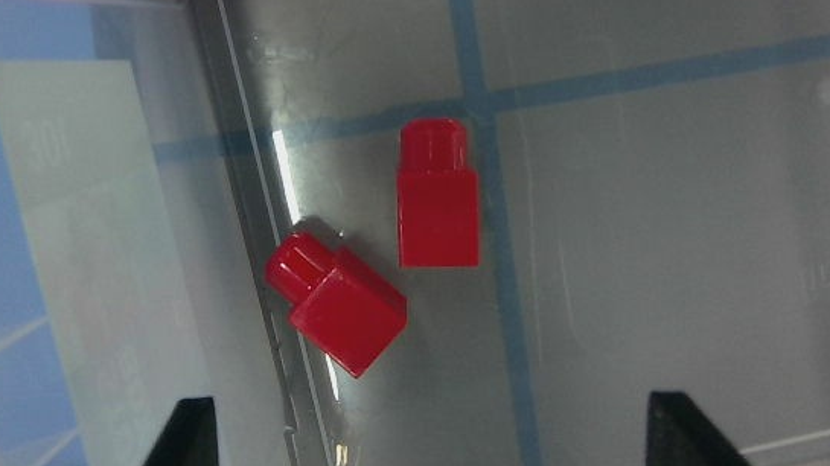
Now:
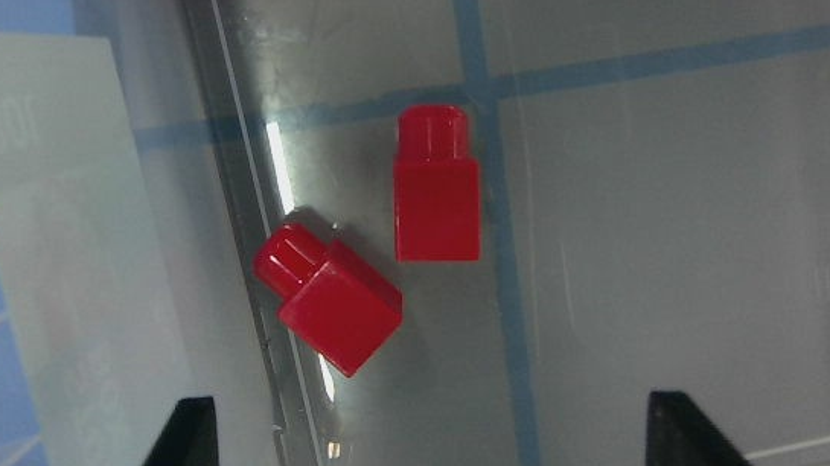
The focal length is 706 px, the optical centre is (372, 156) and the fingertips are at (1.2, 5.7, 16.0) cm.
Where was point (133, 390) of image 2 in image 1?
[157, 390]
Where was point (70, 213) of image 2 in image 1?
[100, 226]
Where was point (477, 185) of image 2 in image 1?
[476, 194]
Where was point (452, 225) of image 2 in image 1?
[452, 233]
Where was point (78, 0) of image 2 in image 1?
[100, 26]
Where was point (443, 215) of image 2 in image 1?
[444, 223]
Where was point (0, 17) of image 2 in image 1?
[34, 46]
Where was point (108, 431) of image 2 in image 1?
[136, 428]
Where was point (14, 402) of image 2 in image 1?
[57, 398]
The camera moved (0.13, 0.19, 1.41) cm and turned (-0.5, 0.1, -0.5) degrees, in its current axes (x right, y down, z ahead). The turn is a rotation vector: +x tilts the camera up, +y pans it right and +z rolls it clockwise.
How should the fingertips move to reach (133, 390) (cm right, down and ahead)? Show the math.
Match in image 1: (157, 390)
Lens distortion: small
Corrected for the turn = (157, 390) rotated by (0.5, -0.1, 0.5) degrees = (154, 381)
Shift in x = 154 - 133 = 21 px
Pixels from centre = 154 - 372 = -218 px
Depth = (focal length * move right - pixels from centre * move ahead) / shift = (706 * 0.13 - (-218) * 1.41) / 21 = (91.78 - (-307.38)) / 21 = 399.16 / 21 = 19.0 cm
Right of the camera = (x - centre x) * depth / focal length = (133 - 372) * 19.0 / 706 = -6.4 cm
Down from the camera = (y - centre y) * depth / focal length = (390 - 156) * 19.0 / 706 = 6.3 cm
From the fingertips = (right, down, depth) - fingertips = (-6.4, 6.3, 19.0) - (1.2, 5.7, 16.0) = (-7.6, 0.6, 3.0) cm
Is that point where the fingertips would close? no
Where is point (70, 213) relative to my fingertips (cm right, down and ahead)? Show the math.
Match in image 1: (100, 226)
Lens distortion: small
Corrected for the turn = (100, 226) rotated by (0.5, -0.1, 0.5) degrees = (98, 217)
Shift in x = 98 - 70 = 28 px
Pixels from centre = 98 - 372 = -274 px
Depth = (focal length * move right - pixels from centre * move ahead) / shift = (706 * 0.13 - (-274) * 1.41) / 28 = (91.78 - (-386.34)) / 28 = 478.12 / 28 = 17.1 cm
Right of the camera = (x - centre x) * depth / focal length = (70 - 372) * 17.1 / 706 = -7.3 cm
Down from the camera = (y - centre y) * depth / focal length = (213 - 156) * 17.1 / 706 = 1.4 cm
From the fingertips = (right, down, depth) - fingertips = (-7.3, 1.4, 17.1) - (1.2, 5.7, 16.0) = (-8.5, -4.3, 1.1) cm
Is that point where the fingertips would close? no
